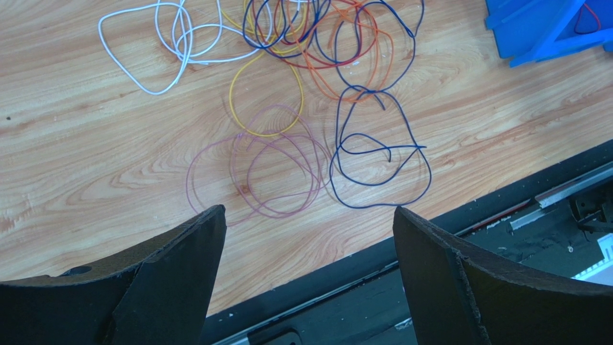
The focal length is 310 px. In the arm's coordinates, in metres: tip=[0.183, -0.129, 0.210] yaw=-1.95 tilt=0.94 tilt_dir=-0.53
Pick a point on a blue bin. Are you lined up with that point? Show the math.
Blue bin: pixel (533, 24)
Where the gripper would land, going straight down: (274, 200)
Gap right in the image ≈ 0.287 m
Gap up in the image ≈ 0.203 m
Image right, in the arm's axes = (cos(yaw), sin(yaw)) = (cos(-1.95), sin(-1.95)) = (-0.370, -0.929)
Image up, in the arm's axes = (-sin(yaw), cos(yaw)) = (0.929, -0.370)
Move = gap right * image right + gap up * image up = 0.287 * (-0.370, -0.929) + 0.203 * (0.929, -0.370) = (0.082, -0.342) m
Target = tip + move = (0.183, -0.129) + (0.082, -0.342) = (0.265, -0.471) m
Length of the move = sqrt(0.082^2 + (-0.342)^2) = 0.352 m
Lined up (within 0.02 m)? 0.352 >= 0.02, so no
